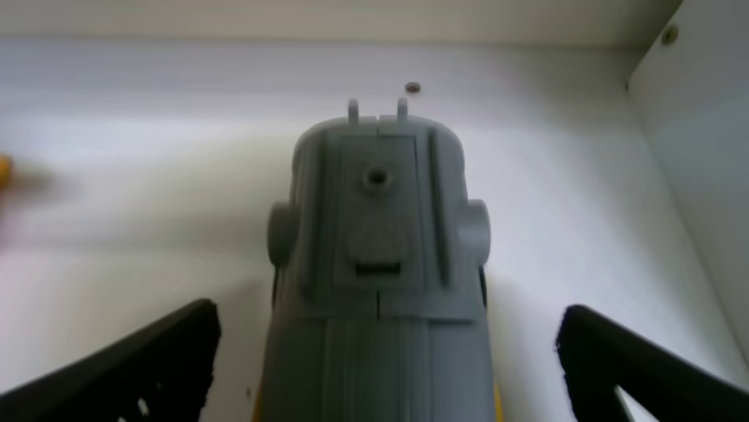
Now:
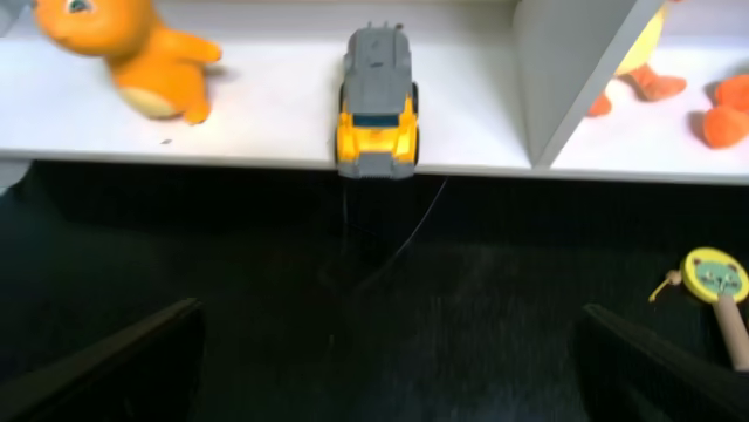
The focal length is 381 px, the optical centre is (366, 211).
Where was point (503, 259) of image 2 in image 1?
out of view
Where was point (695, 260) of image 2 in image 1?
out of view
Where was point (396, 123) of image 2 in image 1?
out of view
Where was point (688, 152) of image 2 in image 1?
out of view
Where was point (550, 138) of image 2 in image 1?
out of view
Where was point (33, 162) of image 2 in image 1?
out of view
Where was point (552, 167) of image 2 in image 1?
out of view
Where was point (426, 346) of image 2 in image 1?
out of view
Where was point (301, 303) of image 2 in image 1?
out of view
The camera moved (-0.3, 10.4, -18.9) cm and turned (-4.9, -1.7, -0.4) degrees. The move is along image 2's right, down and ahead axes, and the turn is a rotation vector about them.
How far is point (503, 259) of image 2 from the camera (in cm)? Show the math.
Match in image 1: out of view, so can't triangulate
Depth by eye ~ 36.0 cm
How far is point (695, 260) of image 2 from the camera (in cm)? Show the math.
Match in image 1: out of view, so can't triangulate
Depth by eye ~ 34.5 cm
